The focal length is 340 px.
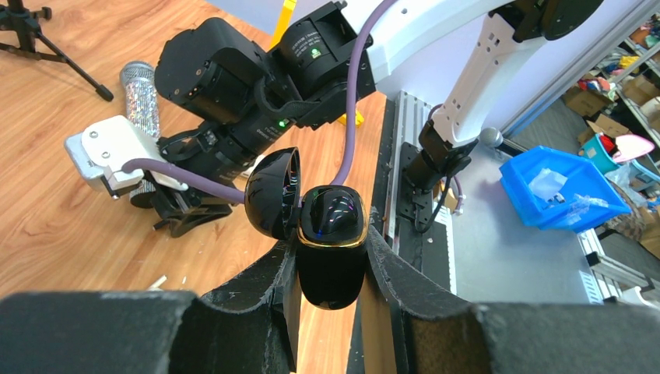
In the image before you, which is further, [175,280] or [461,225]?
[461,225]

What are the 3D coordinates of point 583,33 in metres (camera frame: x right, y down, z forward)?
(0.517, -0.326, 0.695)

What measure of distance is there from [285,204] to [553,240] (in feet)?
2.691

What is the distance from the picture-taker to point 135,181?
250 millimetres

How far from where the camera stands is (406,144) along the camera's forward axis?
70.9cm

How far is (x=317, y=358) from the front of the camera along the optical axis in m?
0.388

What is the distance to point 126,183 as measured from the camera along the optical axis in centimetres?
24.5

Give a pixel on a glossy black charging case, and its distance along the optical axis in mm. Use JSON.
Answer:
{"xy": [331, 249], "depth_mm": 99}

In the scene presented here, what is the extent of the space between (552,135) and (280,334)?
4107 millimetres

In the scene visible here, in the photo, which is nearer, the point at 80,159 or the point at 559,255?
the point at 80,159

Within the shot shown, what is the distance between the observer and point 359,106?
28.94 inches

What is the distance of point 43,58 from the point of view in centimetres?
46.1

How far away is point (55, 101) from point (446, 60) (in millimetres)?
746

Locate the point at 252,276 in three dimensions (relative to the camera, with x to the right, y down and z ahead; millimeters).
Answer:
(-22, 23, 88)

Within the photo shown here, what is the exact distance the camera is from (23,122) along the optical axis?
40.4cm

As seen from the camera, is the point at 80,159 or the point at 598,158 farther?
the point at 598,158

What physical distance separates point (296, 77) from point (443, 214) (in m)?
0.440

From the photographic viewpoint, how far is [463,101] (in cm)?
46.9
